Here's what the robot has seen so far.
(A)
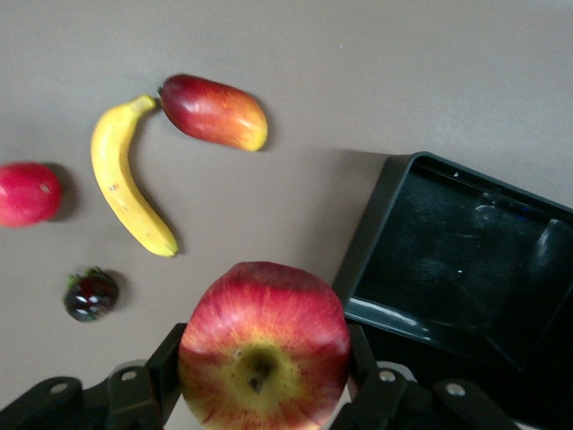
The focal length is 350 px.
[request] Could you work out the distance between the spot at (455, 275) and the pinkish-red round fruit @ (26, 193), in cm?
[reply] 52.1 centimetres
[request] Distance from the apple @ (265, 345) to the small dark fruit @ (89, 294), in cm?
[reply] 38.6 centimetres
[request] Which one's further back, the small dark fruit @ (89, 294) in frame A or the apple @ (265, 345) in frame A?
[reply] the small dark fruit
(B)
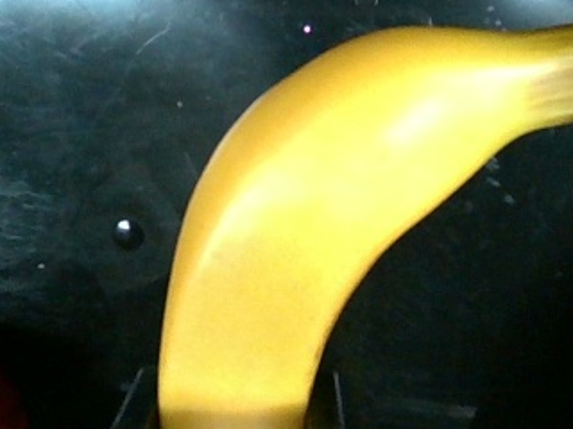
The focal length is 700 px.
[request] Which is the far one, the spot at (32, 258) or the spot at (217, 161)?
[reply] the spot at (32, 258)
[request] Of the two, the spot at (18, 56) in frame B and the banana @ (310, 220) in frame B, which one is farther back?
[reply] the spot at (18, 56) in frame B
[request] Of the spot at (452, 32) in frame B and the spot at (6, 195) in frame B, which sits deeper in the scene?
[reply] the spot at (6, 195) in frame B
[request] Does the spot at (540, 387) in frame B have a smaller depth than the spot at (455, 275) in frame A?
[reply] yes
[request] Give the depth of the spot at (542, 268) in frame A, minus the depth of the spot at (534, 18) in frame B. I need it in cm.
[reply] 27.2 centimetres
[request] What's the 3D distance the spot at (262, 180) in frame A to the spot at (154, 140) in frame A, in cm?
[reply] 13.8 centimetres
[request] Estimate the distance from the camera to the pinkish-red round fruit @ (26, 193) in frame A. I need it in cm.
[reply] 37.2 centimetres
